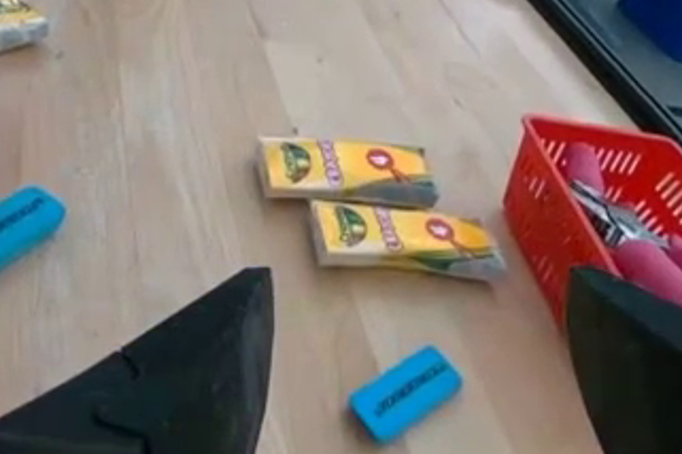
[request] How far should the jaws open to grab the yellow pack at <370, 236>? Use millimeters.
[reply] 29 mm
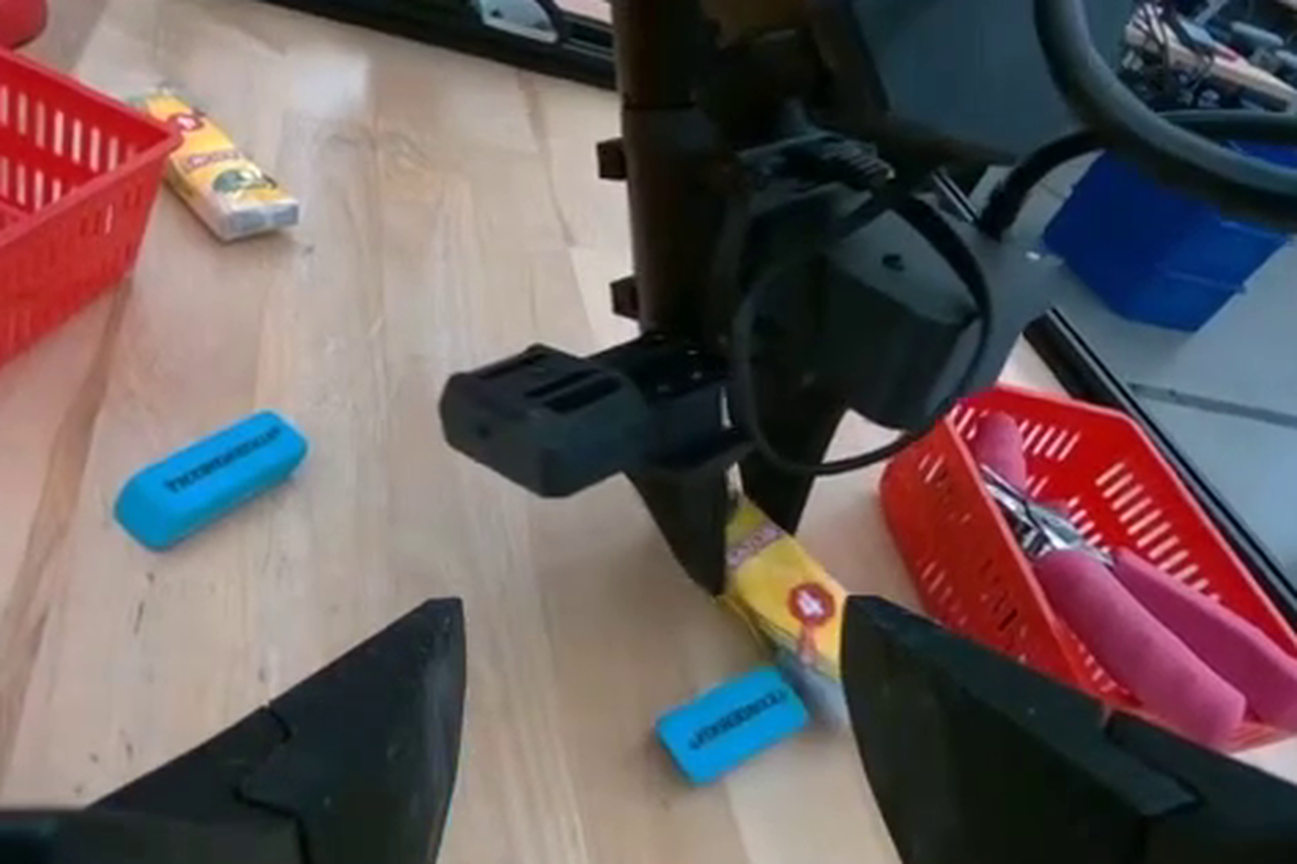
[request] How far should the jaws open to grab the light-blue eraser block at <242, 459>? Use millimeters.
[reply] 23 mm
